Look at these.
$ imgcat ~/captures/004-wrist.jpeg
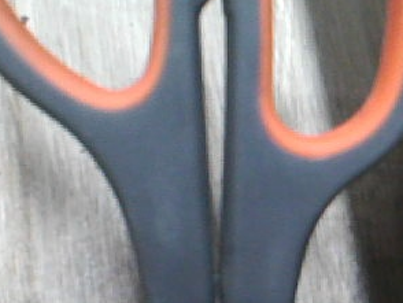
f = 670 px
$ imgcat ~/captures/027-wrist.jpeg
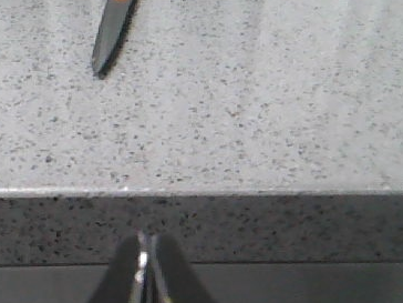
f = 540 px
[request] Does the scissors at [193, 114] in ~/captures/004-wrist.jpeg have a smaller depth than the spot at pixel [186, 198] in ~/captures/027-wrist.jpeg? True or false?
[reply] True
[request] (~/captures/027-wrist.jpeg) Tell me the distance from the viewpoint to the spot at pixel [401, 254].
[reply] ~22.5 centimeters
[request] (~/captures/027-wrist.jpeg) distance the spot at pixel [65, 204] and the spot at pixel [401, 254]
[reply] ~13.2 centimeters
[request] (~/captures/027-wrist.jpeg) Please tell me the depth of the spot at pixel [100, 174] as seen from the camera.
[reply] ~20.1 centimeters
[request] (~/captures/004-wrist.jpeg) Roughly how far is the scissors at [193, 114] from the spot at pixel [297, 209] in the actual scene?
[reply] ~2.0 centimeters
